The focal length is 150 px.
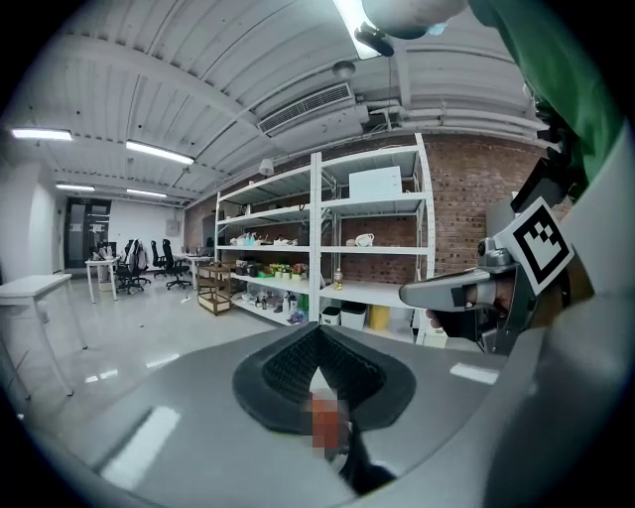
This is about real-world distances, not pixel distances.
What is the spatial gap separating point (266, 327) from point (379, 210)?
1911mm

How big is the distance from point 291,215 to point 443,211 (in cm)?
181.1

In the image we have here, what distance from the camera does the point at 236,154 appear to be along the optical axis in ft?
8.019

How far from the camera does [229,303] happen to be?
209.3 centimetres

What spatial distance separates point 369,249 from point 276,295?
1.657 m

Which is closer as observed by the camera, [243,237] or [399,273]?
[399,273]

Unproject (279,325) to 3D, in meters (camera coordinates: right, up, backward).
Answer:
(-0.469, -0.948, -1.774)

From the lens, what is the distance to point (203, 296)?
2.247 meters

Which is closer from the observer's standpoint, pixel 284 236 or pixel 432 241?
pixel 432 241

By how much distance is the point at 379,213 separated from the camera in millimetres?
1649

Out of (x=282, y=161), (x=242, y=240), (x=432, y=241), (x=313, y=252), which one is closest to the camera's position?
(x=432, y=241)

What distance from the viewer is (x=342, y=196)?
6.227ft

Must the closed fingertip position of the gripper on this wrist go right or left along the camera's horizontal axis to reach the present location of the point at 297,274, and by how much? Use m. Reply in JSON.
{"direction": "left", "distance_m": 0.236}

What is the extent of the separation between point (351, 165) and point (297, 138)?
1.063m

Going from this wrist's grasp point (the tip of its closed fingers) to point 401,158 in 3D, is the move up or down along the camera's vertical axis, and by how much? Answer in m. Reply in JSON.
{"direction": "up", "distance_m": 0.889}

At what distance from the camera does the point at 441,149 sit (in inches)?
51.30

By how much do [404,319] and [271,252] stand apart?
7.052 feet

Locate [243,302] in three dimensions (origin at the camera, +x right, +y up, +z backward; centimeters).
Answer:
(-104.9, -72.7, -198.8)

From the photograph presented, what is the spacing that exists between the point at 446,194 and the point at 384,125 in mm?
1165

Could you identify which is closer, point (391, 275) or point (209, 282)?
point (391, 275)

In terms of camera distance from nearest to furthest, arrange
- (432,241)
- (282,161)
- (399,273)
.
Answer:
(432,241) < (399,273) < (282,161)

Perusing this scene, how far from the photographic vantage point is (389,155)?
1082mm

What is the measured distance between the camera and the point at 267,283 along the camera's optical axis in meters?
1.709

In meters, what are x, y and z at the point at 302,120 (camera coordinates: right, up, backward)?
(-0.173, 1.659, -1.519)

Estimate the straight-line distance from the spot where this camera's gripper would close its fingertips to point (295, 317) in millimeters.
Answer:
1642

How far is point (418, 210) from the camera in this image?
1.411 metres

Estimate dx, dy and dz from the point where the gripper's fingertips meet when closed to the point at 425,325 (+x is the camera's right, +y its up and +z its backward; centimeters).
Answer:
(83.7, -51.9, -82.8)
